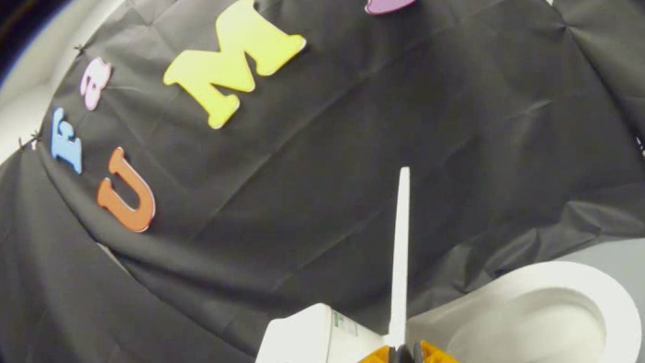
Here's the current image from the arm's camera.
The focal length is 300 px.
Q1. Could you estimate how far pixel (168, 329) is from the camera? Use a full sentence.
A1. The distance from the camera to pixel (168, 329) is 1072mm.

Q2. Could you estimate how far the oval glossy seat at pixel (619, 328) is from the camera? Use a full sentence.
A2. The distance from the camera to the oval glossy seat at pixel (619, 328) is 200mm.

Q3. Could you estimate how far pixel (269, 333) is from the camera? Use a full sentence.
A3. The distance from the camera to pixel (269, 333) is 591mm.

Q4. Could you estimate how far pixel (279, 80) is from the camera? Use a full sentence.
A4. The distance from the camera to pixel (279, 80) is 850mm.

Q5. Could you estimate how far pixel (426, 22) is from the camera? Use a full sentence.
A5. The distance from the camera to pixel (426, 22) is 750mm.

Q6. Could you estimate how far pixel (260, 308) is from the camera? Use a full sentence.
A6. The distance from the camera to pixel (260, 308) is 1223mm.

